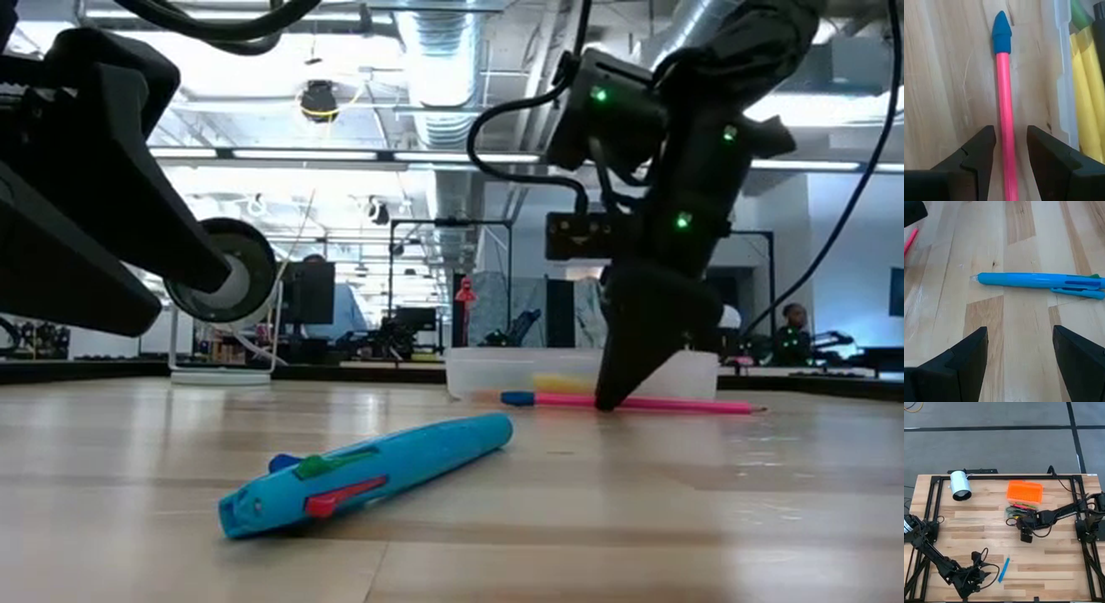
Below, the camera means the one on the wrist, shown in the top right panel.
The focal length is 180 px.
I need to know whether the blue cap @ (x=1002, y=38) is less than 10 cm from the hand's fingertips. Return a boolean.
true

